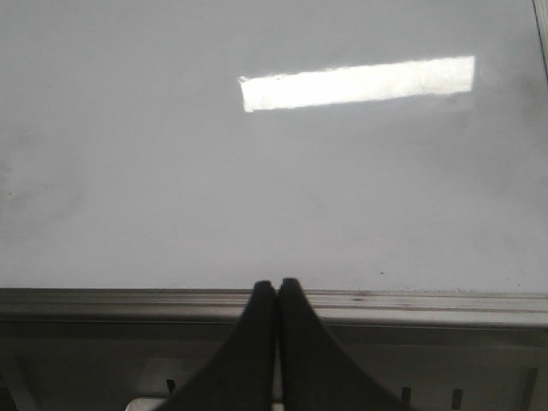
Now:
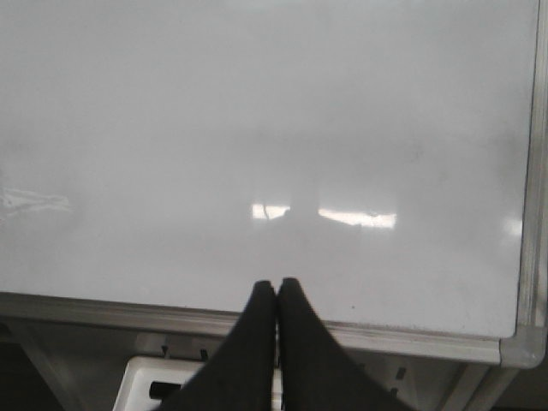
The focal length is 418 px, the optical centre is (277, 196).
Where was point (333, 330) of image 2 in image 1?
[359, 303]
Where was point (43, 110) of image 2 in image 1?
[50, 101]
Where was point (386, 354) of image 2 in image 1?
[429, 325]
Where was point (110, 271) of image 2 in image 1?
[106, 256]
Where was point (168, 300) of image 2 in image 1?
[169, 284]
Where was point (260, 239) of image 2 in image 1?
[269, 207]
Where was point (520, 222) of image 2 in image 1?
out of view
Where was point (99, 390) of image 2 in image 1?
out of view
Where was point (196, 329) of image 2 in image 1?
[200, 311]
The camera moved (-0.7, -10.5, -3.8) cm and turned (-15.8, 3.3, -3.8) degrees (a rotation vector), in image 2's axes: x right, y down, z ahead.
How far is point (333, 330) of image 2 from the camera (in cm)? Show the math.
Match in image 1: (359, 303)
Lens distortion: small
Corrected for the turn = (359, 303) rotated by (15.8, -3.3, 3.8) degrees = (329, 189)
Shift in y = 189 − 330 = -141 px
Pixels from centre = 189 − 196 = -7 px
Depth = (focal length × move down − pixels from centre × move ahead) ÷ shift = (418 × (-10.5) − (-7) × (-3.8)) ÷ (-141) = (-4389 − 26.6) ÷ (-141) = -4415.6 ÷ (-141) = 31.3 cm
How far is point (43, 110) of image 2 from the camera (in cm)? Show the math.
Match in image 1: (50, 101)
Lens distortion: small
Corrected for the turn = (50, 101) rotated by (15.8, -3.3, 3.8) degrees = (0, -57)
Shift in y = -57 − 110 = -167 px
Pixels from centre = -57 − 196 = -253 px
Depth = (focal length × move down − pixels from centre × move ahead) ÷ shift = (418 × (-10.5) − (-253) × (-3.8)) ÷ (-167) = (-4389 − 961.4) ÷ (-167) = -5350.4 ÷ (-167) = 32.0 cm
